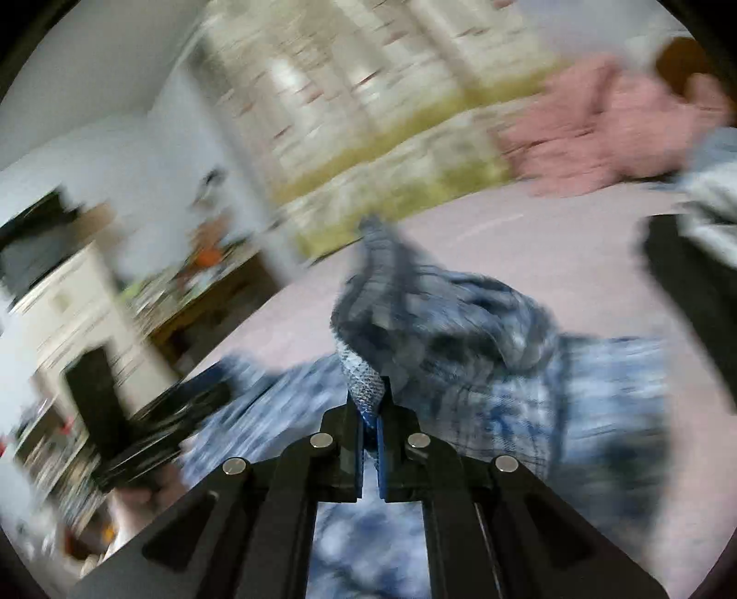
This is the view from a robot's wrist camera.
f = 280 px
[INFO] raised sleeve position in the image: <365, 382>
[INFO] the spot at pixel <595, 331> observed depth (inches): 8.5
